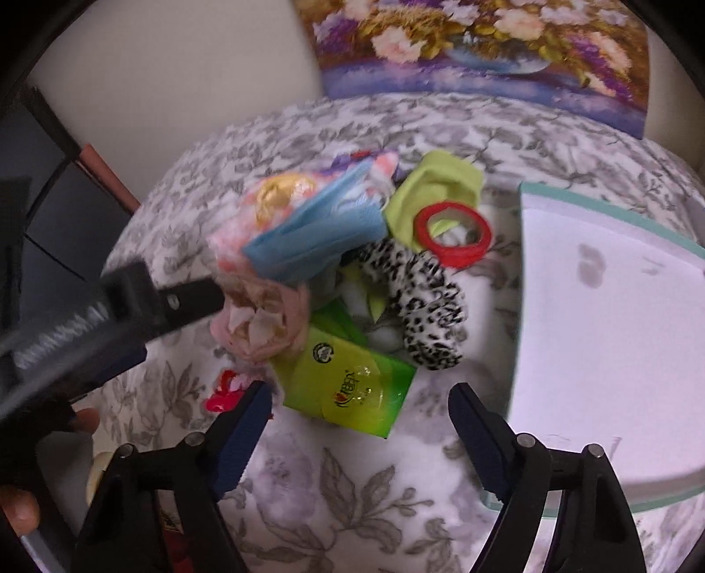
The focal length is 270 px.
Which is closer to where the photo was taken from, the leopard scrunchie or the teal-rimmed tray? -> the leopard scrunchie
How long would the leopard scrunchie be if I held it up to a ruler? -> 8.0 cm
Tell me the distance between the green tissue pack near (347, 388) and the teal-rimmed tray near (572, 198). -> 23.3 cm
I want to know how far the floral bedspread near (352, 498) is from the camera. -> 14.6 cm
